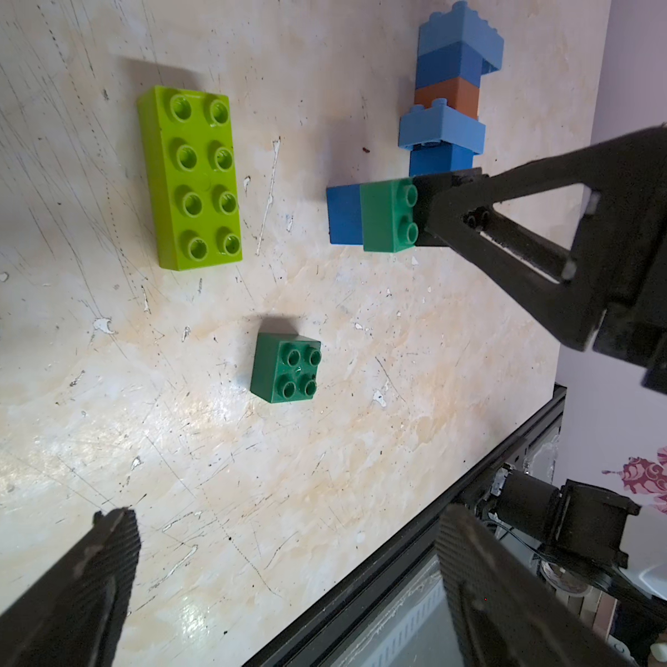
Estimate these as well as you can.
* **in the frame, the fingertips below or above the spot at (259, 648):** above
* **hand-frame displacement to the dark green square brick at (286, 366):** 2 millimeters to the right; 20 millimeters down; 102 millimeters forward
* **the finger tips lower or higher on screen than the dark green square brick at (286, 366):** lower
